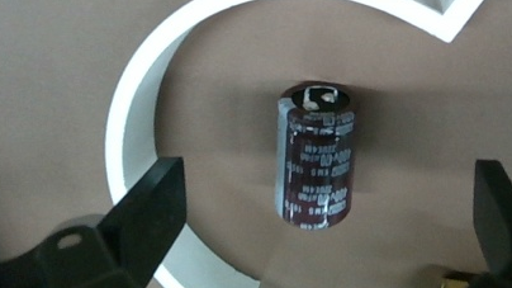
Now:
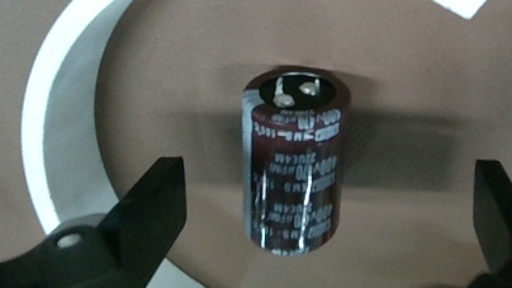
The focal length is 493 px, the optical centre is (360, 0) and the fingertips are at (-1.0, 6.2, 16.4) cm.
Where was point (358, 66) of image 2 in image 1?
[366, 80]
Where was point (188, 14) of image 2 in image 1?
[235, 40]
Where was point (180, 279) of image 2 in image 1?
[213, 260]
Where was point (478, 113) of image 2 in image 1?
[461, 116]
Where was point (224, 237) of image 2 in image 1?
[259, 215]
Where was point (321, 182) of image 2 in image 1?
[339, 169]
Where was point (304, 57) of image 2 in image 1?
[324, 74]
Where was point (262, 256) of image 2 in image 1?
[291, 231]
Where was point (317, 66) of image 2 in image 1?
[334, 81]
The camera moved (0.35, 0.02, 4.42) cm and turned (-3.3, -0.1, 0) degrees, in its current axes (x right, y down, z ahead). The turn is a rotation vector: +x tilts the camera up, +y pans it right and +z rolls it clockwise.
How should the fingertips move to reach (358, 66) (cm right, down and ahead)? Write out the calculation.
Same point in image 1: (366, 80)
Lens distortion: small
Corrected for the turn = (366, 80) rotated by (3.3, 0.1, 0) degrees = (367, 51)
Disparity in y = 51 - 66 = -15 px
Pixels from centre = 51 - 0 = 51 px
Depth = (focal length · move down - pixels from centre · move ahead) / disparity = (493 · 0.02 - 51 · 4.42) / (-15) = (9.86 - 225.42) / (-15) = -215.56 / (-15) = 14.4 cm
Right of the camera = (x - centre x) · depth / focal length = (358 - 360) · 14.4 / 493 = -0.1 cm
Down from the camera = (y - centre y) · depth / focal length = (66 - 0) · 14.4 / 493 = 1.9 cm
From the fingertips = (right, down, depth) - fingertips = (-0.1, 1.9, 14.4) - (-1.0, 6.2, 16.4) = (0.9, -4.3, -2.0) cm
Between the fingers? no
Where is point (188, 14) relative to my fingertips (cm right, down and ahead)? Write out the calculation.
Same point in image 1: (235, 40)
Lens distortion: small
Corrected for the turn = (235, 40) rotated by (3.3, 0.1, 0) degrees = (236, 12)
Disparity in x = 236 - 188 = 48 px
Pixels from centre = 236 - 360 = -124 px
Depth = (focal length · move right - pixels from centre · move ahead) / disparity = (493 · 0.35 - (-124) · 4.42) / 48 = (172.55 - (-548.08)) / 48 = 720.63 / 48 = 15.0 cm
Right of the camera = (x - centre x) · depth / focal length = (188 - 360) · 15.0 / 493 = -5.2 cm
Down from the camera = (y - centre y) · depth / focal length = (14 - 0) · 15.0 / 493 = 0.4 cm
From the fingertips = (right, down, depth) - fingertips = (-5.2, 0.4, 15.0) - (-1.0, 6.2, 16.4) = (-4.2, -5.8, -1.4) cm
Between the fingers? no
